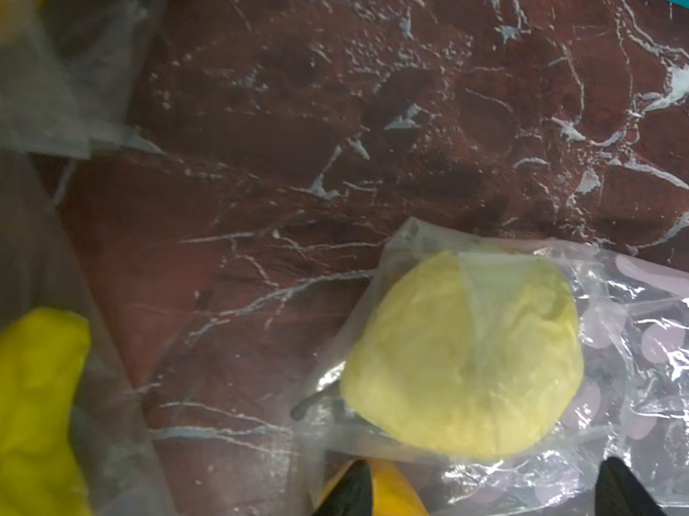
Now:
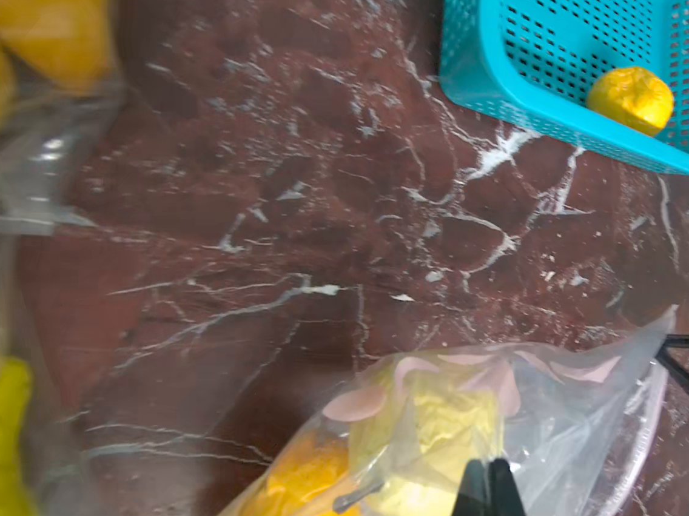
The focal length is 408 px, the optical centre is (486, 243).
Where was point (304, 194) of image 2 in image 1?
[419, 123]
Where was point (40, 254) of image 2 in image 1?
[103, 186]
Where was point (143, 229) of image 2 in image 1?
[219, 161]
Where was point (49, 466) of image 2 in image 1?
[118, 442]
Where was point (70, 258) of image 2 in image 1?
[137, 194]
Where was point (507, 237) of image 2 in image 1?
out of view
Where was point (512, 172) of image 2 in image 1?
out of view
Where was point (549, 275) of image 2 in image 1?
out of view
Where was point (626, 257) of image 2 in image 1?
out of view
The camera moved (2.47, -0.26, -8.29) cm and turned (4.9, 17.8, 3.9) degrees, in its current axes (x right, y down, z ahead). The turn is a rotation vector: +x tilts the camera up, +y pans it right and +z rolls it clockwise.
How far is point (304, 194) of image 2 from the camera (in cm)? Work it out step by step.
Match in image 1: (419, 123)
Lens distortion: small, but non-square pixels can throw off triangulation
Estimated depth ≈ 24.3 cm
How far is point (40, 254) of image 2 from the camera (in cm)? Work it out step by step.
Match in image 1: (103, 186)
Lens distortion: small
With the camera's turn undone = (103, 186) rotated by (-4.9, -17.8, -3.9) degrees = (-248, 247)
Parallax in x = -248 - 40 = -288 px
Pixels from centre = -248 - 486 = -734 px
Depth = (focal length * move right - pixels from centre * move ahead) / parallax = (408 * 2.47 - (-734) * (-8.29)) / (-288) = (1007.76 - 6084.86) / (-288) = -5077.1 / (-288) = 17.6 cm
